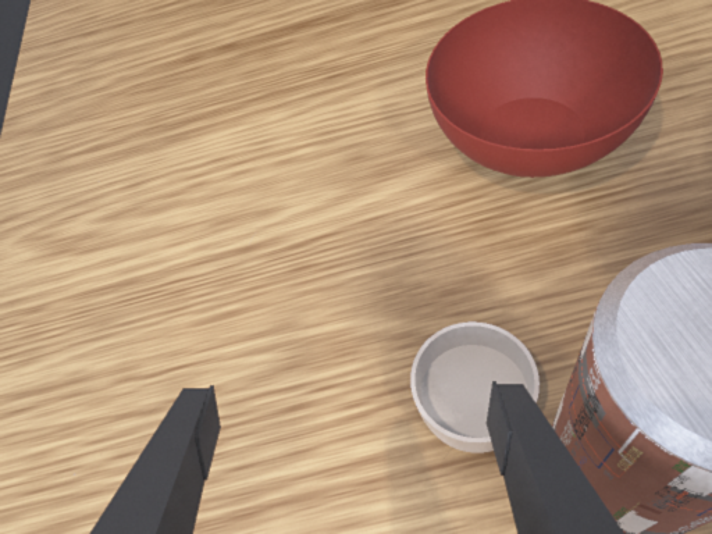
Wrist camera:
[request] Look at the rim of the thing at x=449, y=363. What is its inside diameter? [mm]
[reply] 48
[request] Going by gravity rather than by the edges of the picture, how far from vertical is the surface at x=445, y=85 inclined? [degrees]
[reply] 27
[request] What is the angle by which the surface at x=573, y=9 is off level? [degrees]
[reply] 85
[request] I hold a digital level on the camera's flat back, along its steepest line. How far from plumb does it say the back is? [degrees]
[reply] 57
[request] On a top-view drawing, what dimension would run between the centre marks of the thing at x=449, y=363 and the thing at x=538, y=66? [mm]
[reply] 159
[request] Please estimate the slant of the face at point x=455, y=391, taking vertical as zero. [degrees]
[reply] 90
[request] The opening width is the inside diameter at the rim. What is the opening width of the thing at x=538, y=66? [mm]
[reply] 111
